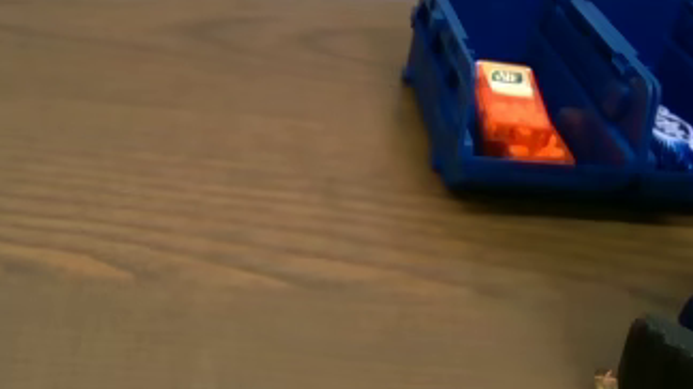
**Is the blue tray at (578, 24) on the gripper's right or left side?
(A) right
(B) left**
A

**Could you work out how far sideways the hand must move to line up with the orange box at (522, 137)?
(A) right by 124 millimeters
(B) left by 124 millimeters**
A

**With 130 millimeters more along my pointing direction, would I still be short of the orange box?
(A) Yes
(B) No**
A

**what depth is the blue tray at (578, 24) at
(A) 434 millimeters
(B) 213 millimeters**
A

